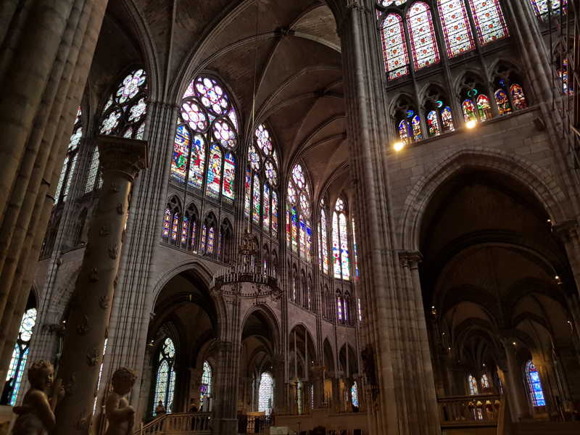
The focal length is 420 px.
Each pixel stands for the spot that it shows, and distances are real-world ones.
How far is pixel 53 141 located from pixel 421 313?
8.41m

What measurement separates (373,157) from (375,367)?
5.51m

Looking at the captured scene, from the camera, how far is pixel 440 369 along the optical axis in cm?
1541

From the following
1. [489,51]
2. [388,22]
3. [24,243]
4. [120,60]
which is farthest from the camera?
[120,60]

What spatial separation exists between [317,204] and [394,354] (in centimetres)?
1982

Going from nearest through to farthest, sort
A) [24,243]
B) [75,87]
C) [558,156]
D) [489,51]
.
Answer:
1. [24,243]
2. [75,87]
3. [558,156]
4. [489,51]

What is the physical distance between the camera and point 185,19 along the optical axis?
19.1 metres

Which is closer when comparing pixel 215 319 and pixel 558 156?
pixel 558 156

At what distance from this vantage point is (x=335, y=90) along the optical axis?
78.5ft

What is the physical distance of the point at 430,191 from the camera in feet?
36.6

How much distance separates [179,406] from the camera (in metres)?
23.5

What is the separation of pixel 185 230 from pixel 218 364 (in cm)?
578

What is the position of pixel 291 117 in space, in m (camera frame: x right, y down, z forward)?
(0.11, -6.00, 25.55)

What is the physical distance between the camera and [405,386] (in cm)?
919

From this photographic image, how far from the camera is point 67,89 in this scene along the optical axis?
4.71 meters

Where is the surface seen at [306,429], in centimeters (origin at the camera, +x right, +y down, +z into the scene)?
(56, 732, 1465)

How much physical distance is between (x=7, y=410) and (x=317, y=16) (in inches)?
785

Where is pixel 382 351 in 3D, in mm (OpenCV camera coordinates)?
(2072, 3014, 9516)

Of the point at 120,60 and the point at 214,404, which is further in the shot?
the point at 120,60

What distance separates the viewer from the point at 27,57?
415 cm

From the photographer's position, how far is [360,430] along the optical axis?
13539mm

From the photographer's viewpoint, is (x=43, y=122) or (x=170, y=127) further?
(x=170, y=127)

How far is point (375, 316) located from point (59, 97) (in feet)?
25.8
